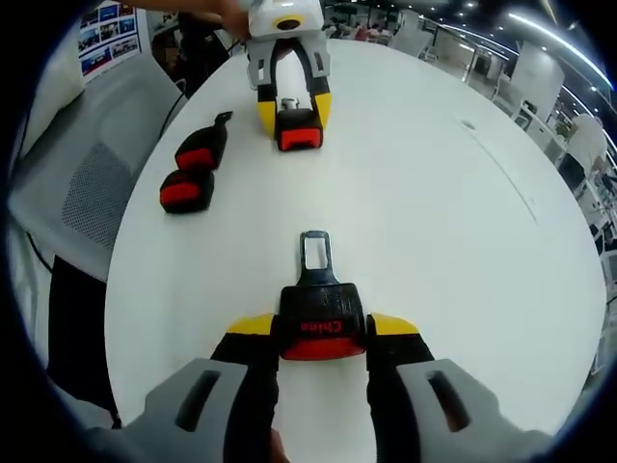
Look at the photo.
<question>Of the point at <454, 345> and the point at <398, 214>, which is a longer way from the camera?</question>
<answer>The point at <398, 214>.</answer>
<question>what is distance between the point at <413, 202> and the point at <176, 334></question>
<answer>25.1 cm.</answer>
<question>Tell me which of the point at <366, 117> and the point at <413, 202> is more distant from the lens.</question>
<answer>The point at <366, 117>.</answer>
